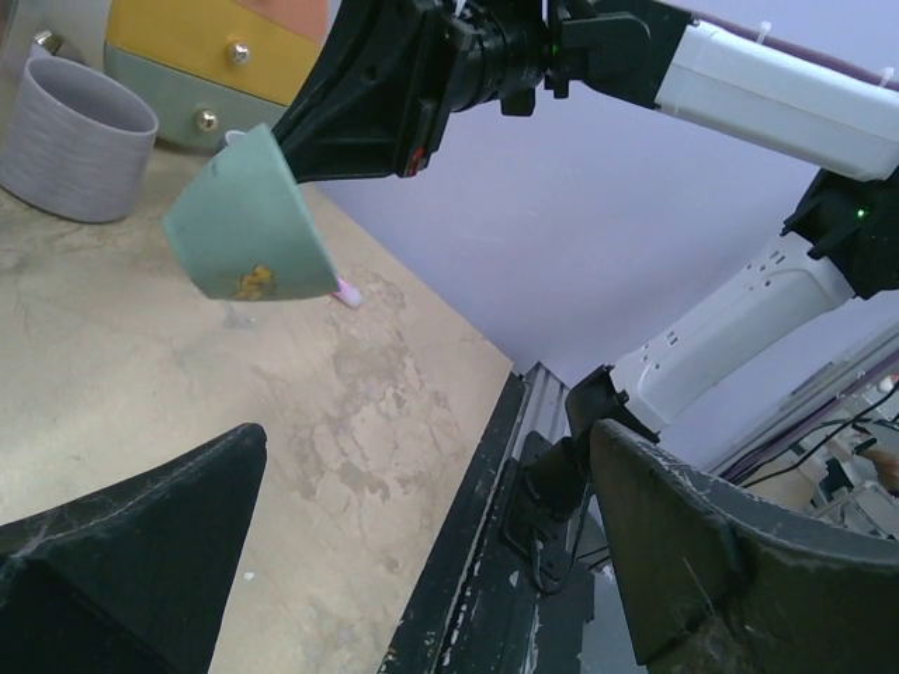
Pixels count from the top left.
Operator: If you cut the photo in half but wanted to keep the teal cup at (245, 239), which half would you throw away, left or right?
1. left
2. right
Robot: 2
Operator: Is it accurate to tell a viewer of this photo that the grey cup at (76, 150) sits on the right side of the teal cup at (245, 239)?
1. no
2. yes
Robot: 1
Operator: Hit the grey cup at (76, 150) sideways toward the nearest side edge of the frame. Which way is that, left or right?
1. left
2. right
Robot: 1
